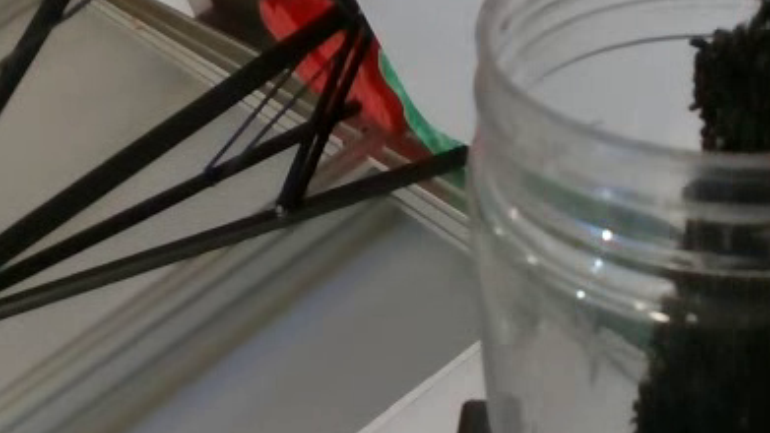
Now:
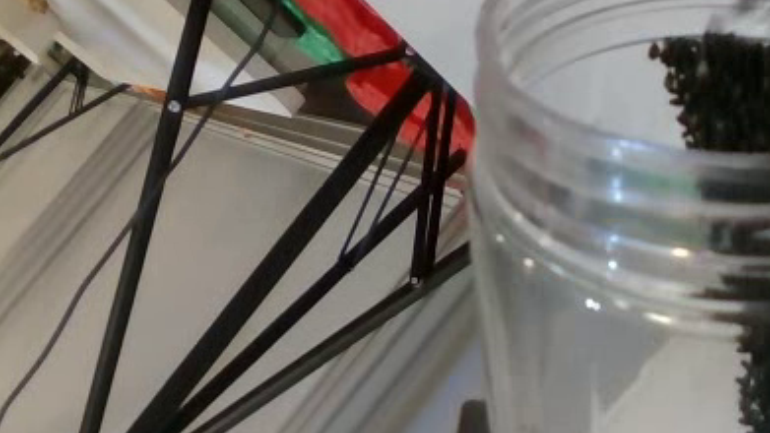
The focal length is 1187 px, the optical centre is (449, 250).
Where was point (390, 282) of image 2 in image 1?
[254, 205]
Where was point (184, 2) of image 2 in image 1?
out of view
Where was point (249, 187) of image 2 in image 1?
[125, 78]
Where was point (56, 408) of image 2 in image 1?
out of view
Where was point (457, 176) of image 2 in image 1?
[345, 123]
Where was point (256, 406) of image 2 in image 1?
[82, 288]
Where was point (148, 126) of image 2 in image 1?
out of view
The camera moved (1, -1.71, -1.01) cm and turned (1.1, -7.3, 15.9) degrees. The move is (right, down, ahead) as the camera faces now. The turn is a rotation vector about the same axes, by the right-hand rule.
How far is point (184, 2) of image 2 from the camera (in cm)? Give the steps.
Same point in image 1: out of view, so can't triangulate
Depth ≈ 129.5 cm
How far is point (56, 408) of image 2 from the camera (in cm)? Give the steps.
Same point in image 1: out of view, so can't triangulate
Depth ≈ 204.7 cm
